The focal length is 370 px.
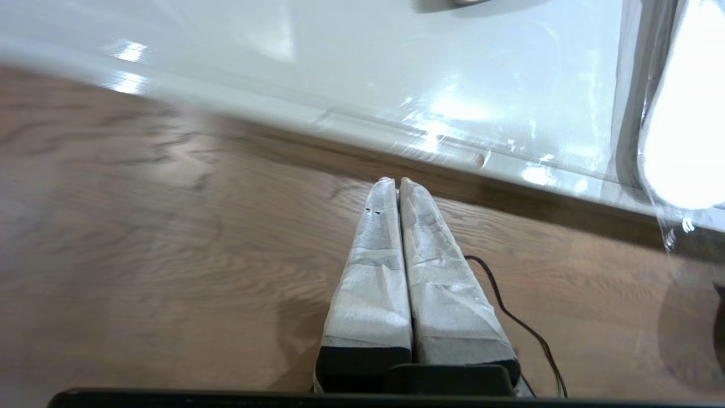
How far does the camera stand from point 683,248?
1029mm

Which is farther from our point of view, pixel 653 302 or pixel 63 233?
pixel 653 302

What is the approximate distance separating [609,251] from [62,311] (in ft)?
4.45

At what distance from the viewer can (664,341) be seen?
107.6 cm

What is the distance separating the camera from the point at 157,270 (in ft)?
2.70

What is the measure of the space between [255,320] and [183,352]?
0.18 m

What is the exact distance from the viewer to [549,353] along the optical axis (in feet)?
3.33

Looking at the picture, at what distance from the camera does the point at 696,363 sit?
3.632ft

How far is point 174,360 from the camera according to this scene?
0.86 m

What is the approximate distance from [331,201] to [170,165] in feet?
1.18

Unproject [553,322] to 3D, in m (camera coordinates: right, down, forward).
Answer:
(0.522, 0.314, 1.002)

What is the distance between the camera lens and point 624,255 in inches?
39.80

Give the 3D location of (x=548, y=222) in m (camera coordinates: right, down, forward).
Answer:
(0.485, 0.038, 0.959)

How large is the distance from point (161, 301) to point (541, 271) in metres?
0.94

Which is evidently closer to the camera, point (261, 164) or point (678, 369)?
point (261, 164)

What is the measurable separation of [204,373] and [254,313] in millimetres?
188

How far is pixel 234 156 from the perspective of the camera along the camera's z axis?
2.666 feet

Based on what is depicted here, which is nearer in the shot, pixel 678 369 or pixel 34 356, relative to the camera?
pixel 34 356

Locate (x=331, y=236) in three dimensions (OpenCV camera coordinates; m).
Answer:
(-0.074, 0.068, 0.871)

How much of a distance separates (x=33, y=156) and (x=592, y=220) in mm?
1299

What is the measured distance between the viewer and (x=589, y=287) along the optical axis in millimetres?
1006
